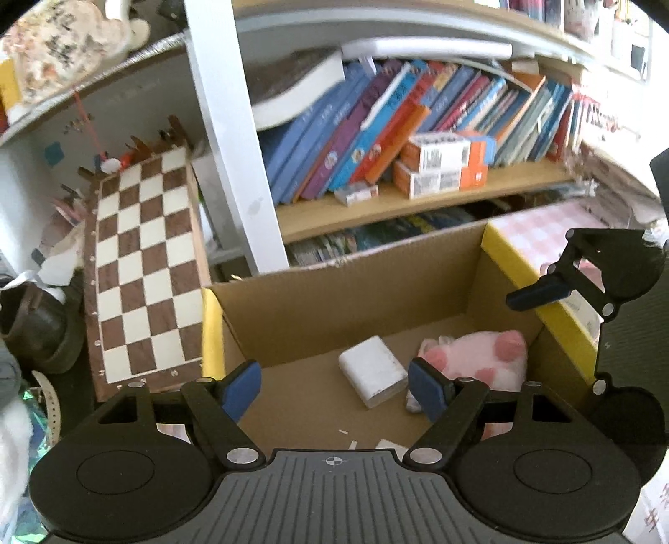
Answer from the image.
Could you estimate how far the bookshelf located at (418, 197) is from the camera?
I'd say 41.8 cm.

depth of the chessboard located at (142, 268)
Depth: 27.1 cm.

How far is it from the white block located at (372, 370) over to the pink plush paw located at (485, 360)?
They're about 9.5 cm apart.

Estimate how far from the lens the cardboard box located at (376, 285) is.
The cardboard box located at (376, 285) sits about 25.2 cm away.

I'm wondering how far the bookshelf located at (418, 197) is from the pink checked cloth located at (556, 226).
About 25.7 cm apart.

